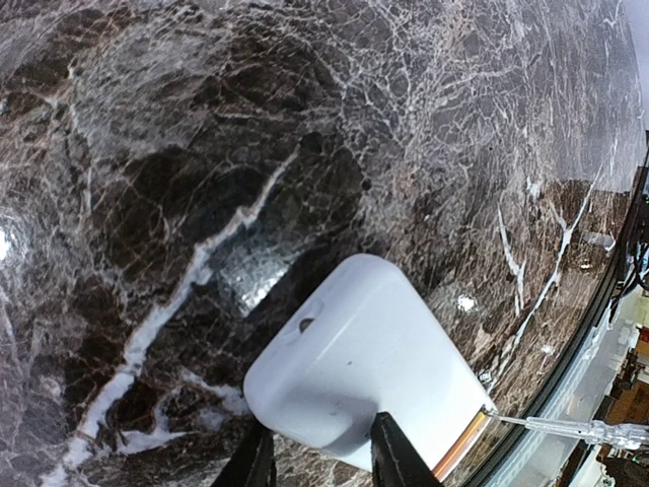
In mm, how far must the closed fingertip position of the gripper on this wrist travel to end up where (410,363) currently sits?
32

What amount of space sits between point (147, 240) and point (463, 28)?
12.8 cm

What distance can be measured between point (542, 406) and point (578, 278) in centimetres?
11.9

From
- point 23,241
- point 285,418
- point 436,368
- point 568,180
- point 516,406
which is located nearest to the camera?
point 23,241

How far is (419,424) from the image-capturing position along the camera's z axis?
0.105 m

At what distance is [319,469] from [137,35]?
146mm

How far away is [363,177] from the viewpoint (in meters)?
0.096

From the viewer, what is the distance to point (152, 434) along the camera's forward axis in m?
0.078

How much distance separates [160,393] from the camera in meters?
0.078

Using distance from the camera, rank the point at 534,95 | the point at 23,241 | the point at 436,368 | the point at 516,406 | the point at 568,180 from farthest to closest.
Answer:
the point at 516,406 > the point at 568,180 > the point at 534,95 > the point at 436,368 > the point at 23,241

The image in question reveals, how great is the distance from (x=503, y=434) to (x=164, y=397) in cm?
23.9

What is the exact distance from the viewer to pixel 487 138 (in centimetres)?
12.2

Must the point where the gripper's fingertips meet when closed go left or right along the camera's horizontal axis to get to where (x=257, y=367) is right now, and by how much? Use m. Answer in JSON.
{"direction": "left", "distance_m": 0.017}

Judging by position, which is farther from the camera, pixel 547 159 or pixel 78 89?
pixel 547 159

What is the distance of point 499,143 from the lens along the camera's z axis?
127 millimetres

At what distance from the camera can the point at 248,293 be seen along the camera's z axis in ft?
0.280

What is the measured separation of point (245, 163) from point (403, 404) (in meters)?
0.082

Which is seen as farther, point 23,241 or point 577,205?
point 577,205

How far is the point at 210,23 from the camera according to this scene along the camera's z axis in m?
0.066

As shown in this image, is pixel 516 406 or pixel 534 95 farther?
pixel 516 406

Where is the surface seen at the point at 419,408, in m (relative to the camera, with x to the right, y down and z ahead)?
(0.034, 0.054, 0.102)

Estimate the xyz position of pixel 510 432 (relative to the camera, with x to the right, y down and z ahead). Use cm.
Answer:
(15.1, 14.5, 21.3)

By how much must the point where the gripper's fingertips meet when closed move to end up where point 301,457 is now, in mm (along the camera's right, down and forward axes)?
(-7, 20, 14)

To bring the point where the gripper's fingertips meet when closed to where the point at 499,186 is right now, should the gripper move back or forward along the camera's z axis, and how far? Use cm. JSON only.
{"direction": "forward", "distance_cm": 3.9}

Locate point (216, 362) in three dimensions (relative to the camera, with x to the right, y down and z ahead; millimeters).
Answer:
(-26, 31, 84)

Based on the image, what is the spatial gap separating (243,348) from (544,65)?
0.635ft

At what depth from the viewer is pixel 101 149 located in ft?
0.202
